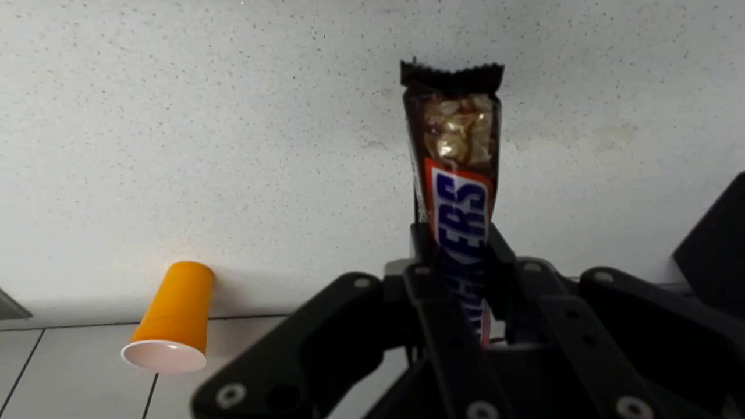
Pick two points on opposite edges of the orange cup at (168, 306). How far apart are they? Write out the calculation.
Physical size ≈ 13.2 cm
Edges: (162, 373), (172, 265)
Apparent size = sqrt((172 - 162)^2 + (373 - 265)^2) = 108 px
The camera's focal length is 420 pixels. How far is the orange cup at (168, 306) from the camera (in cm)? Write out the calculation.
Distance from the camera = focal length * physical size / apparent size = 420 * 13.2 / 108 = 51.3 cm
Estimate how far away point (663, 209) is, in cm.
51.0
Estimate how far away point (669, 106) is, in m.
0.401
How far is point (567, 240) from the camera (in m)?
0.549
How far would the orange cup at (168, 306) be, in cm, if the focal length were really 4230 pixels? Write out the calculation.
Distance from the camera = focal length * physical size / apparent size = 4230 * 13.2 / 108 = 517.0 cm
